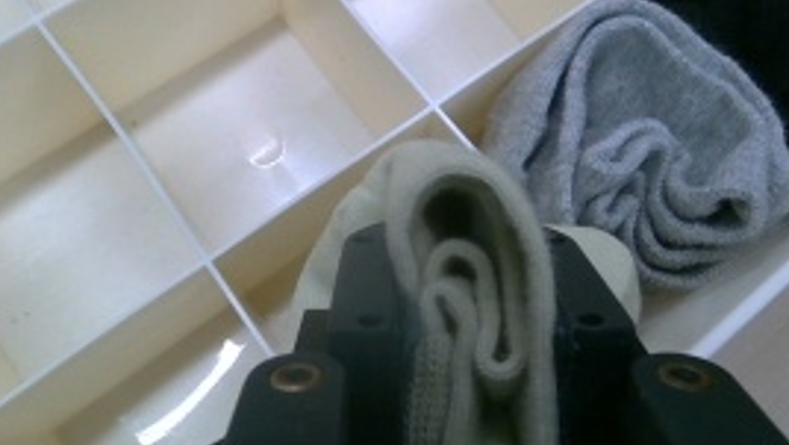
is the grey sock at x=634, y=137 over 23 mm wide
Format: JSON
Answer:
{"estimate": true}
